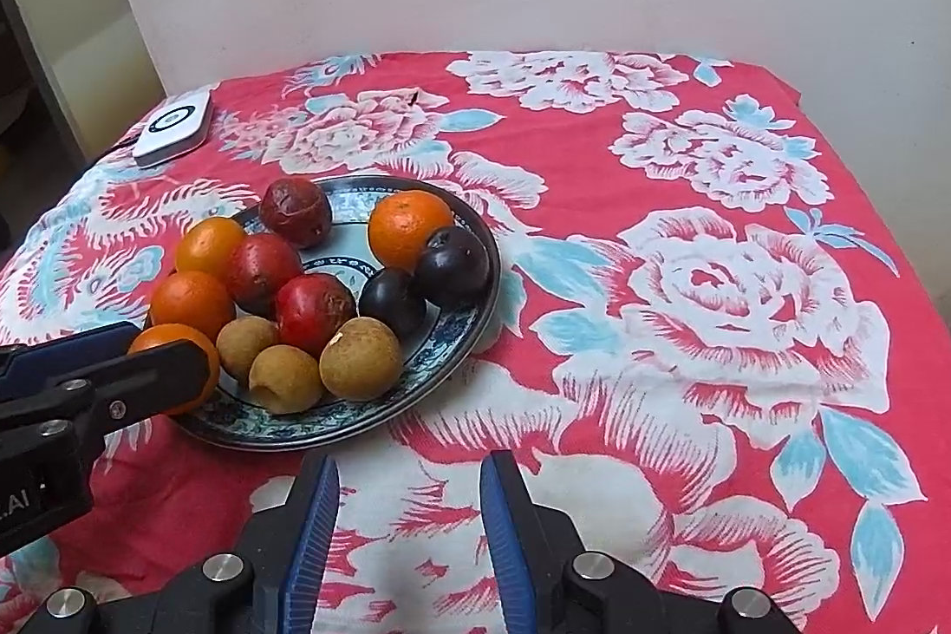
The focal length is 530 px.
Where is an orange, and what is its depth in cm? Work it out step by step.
Position in the image: (408, 217)
Edge pixels: (378, 258), (431, 193)
Size in pixels = √((431 − 378)² + (258 − 193)²) = 84 px
Physical size ≈ 3.2 cm
Distance from the camera = focal length × physical size ÷ size in pixels = 530 × 3.2 ÷ 84 = 20.2 cm
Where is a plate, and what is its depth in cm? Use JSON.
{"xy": [446, 338], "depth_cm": 18.5}
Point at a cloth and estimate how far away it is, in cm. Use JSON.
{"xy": [716, 366], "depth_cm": 16.2}
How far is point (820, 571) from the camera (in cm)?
10.9
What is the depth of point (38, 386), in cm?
13.8
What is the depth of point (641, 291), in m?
0.19
